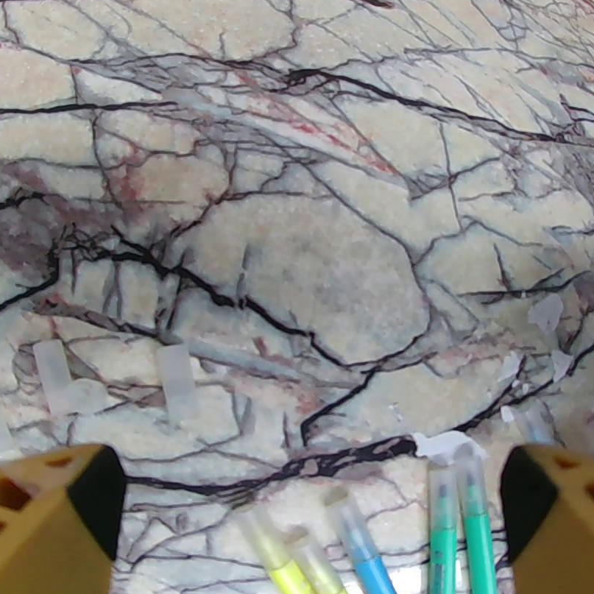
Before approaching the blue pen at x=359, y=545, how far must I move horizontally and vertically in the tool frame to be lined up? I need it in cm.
right by 3.0 centimeters; down by 15.2 centimeters
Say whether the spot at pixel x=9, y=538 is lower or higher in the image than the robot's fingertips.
lower
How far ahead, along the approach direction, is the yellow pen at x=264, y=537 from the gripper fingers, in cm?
5.3 centimeters
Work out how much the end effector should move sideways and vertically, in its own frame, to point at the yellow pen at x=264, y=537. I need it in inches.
left by 0.6 inches; down by 5.5 inches
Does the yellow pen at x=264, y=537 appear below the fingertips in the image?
yes
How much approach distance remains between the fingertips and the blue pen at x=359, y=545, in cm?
5.2 centimeters
